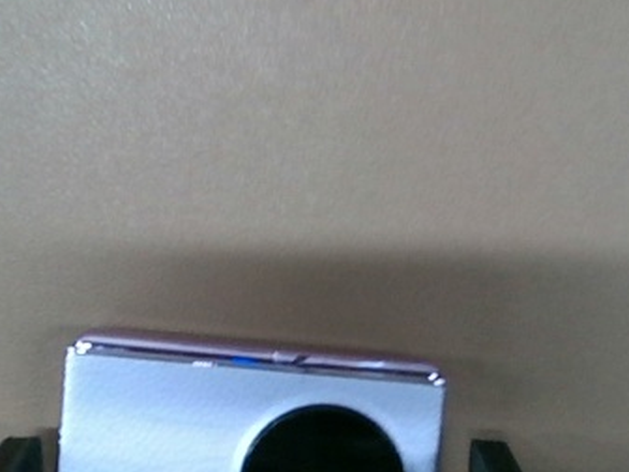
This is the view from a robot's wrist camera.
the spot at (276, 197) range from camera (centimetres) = 15.2
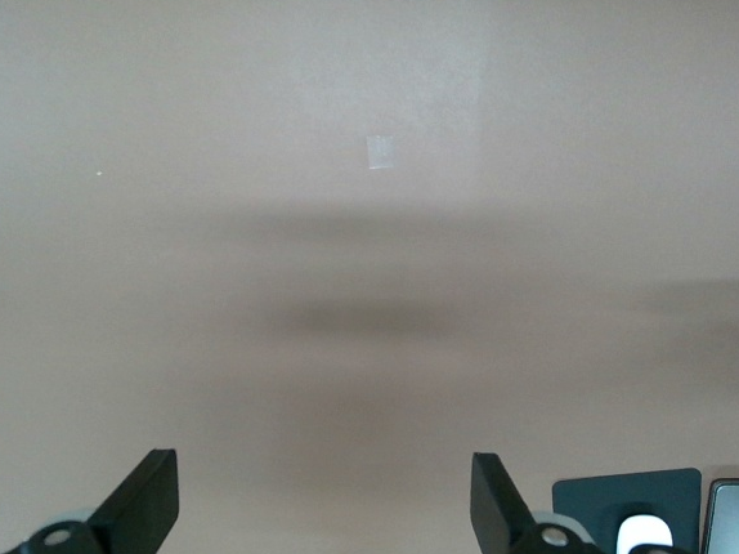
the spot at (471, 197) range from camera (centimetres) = 48.8
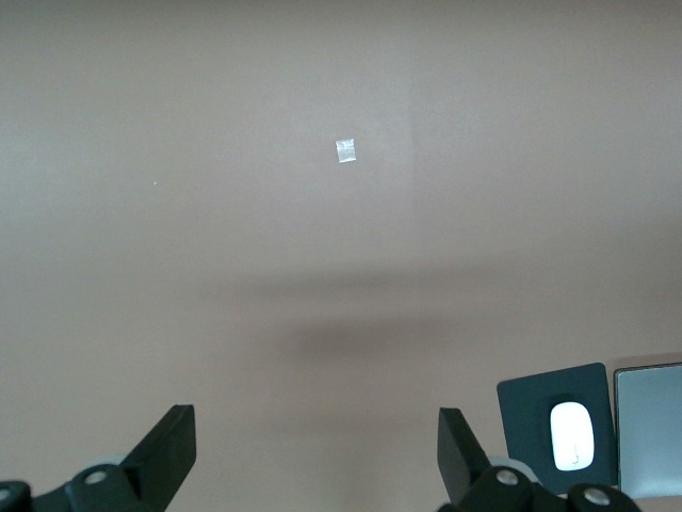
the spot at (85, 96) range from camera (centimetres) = 57.9
